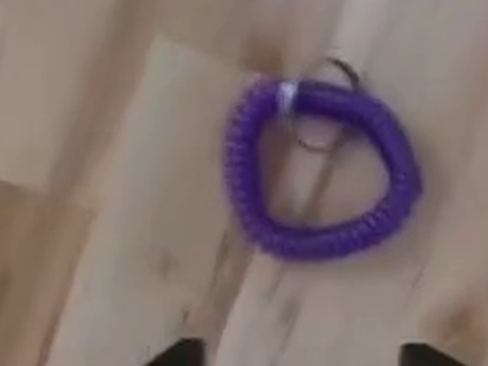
> Can the hand, opened 8.8 centimeters, get around the purple coil located at (334, 241)? (yes/no)
Yes
> What distance separates the purple coil located at (334, 241) from the camera? Roughly is fine.
The depth is 18 centimeters.
